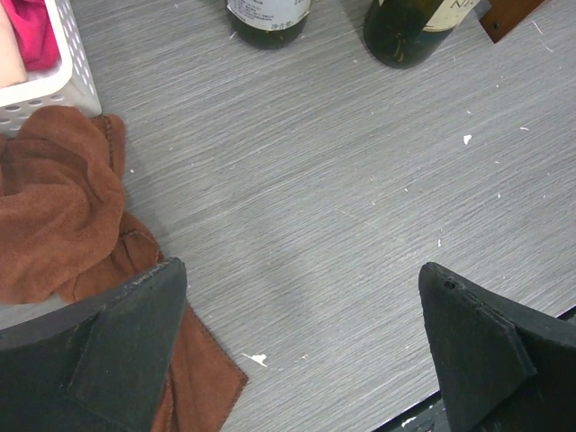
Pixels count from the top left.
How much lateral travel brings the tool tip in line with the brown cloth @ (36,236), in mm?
left by 171 millimeters
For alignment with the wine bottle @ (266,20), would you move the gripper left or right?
left
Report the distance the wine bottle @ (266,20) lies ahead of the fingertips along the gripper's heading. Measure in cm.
approx. 23.5 centimeters
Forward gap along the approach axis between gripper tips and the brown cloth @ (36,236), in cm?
approx. 6.7 centimeters
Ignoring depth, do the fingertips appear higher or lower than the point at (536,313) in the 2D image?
higher
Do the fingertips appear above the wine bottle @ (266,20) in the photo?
no
